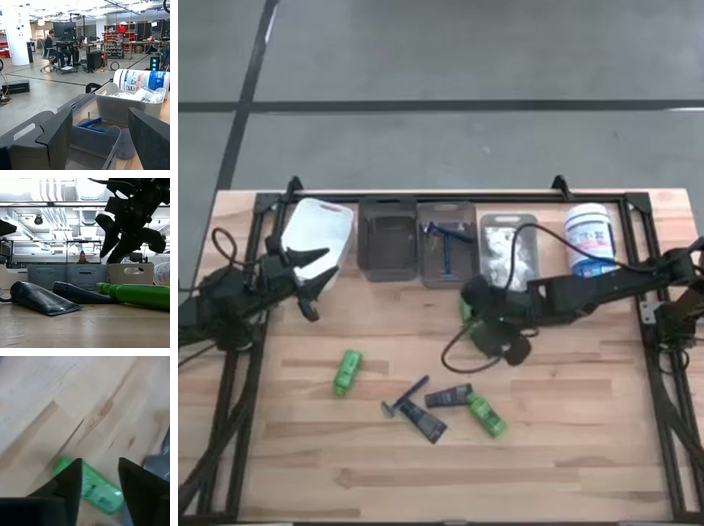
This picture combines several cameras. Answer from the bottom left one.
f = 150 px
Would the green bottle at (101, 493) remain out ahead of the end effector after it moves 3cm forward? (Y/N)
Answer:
Y
